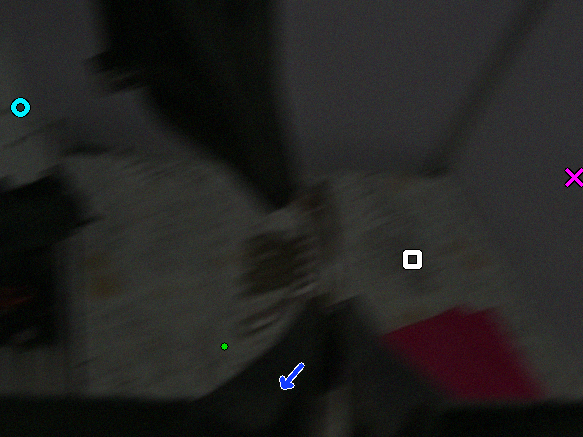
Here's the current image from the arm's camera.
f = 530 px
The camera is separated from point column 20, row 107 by 20.3 inches.
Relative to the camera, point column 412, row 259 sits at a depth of 33.6 inches.
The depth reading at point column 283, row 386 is 3.3 inches.
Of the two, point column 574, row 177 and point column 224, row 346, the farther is point column 574, row 177.
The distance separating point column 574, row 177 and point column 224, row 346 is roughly 24.4 inches.
